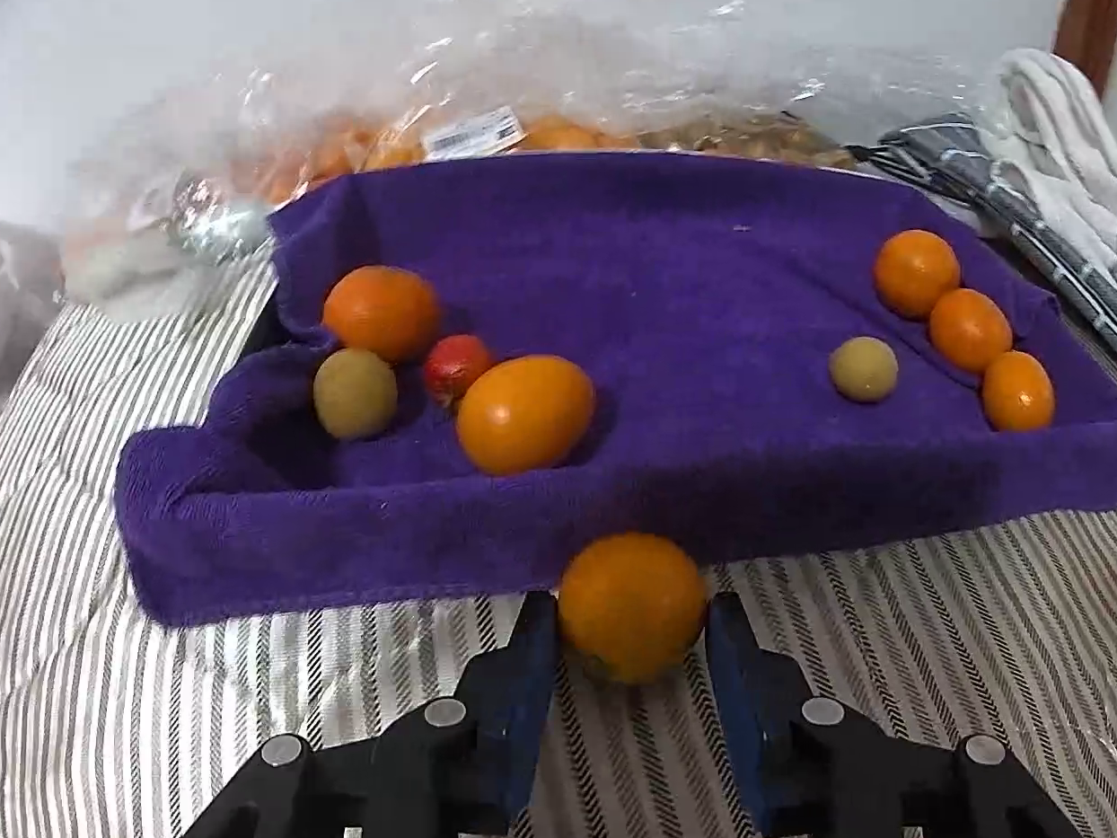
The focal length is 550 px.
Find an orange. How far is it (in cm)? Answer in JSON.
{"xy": [632, 608], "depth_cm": 10.6}
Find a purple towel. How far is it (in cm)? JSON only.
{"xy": [641, 473], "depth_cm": 11.7}
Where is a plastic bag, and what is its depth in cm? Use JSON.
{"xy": [605, 69], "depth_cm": 28.9}
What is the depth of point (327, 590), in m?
0.119
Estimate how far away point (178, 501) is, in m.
0.096
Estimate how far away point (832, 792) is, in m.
0.060
